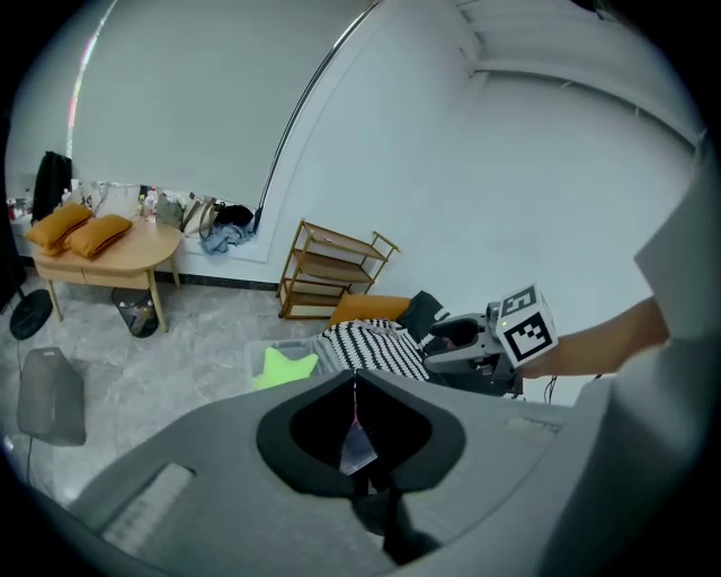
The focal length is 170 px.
Measured in 3D, the distance from the spot at pixel (x=347, y=143) to the spot at pixel (x=456, y=206) is 35.2 in.
Between the spot at pixel (x=230, y=328) and the spot at pixel (x=269, y=248), the object deeper in the scene is the spot at pixel (x=269, y=248).
The distance between the lens and the spot at pixel (x=456, y=206) is 43.1 in.
When the spot at pixel (x=329, y=351) and the spot at pixel (x=417, y=192) are compared by camera distance, the farther is the spot at pixel (x=417, y=192).
